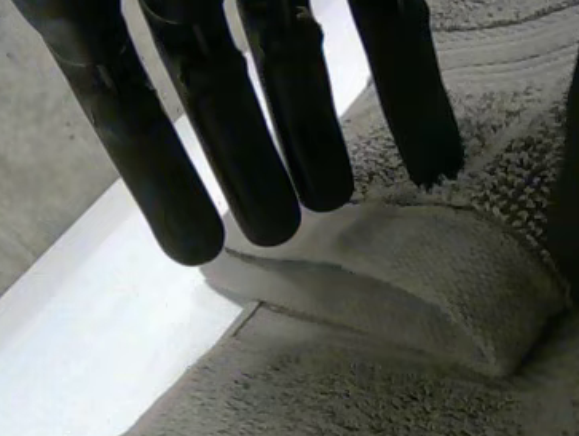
Input: How far does the camera sit from the spot at (58, 326)? A rough figure will do. Say it as you would aloud.
Output: Thirty-seven centimetres.
Input: Depth reading at the spot at (69, 93)? A rough figure will do. Say it as you would aloud.
Output: Sixty-three centimetres.
Input: Work out how far the spot at (61, 366) is from the camera's viewpoint. A rough figure will do. Say it as you would aloud.
Output: Thirty-one centimetres.
Input: For this image, determine the depth of the spot at (5, 66). A rough figure will do. Say it as you would aloud.
Output: Sixty centimetres.
Input: In this picture, how far from the camera is the spot at (114, 187)? A rough figure will do. Say it as you would aloud.
Output: Sixty-two centimetres.
Input: the camera and the spot at (18, 149) less than 20 centimetres apart?
Output: No.
Input: How much is the distance from the spot at (5, 66) to the spot at (58, 326)? A rough figure will do. Say it as you would aloud.
Output: Thirty-two centimetres.
Input: how far the spot at (114, 187) from the spot at (2, 29)
A rough figure will do. Say it as you would aloud.
Output: Sixteen centimetres.
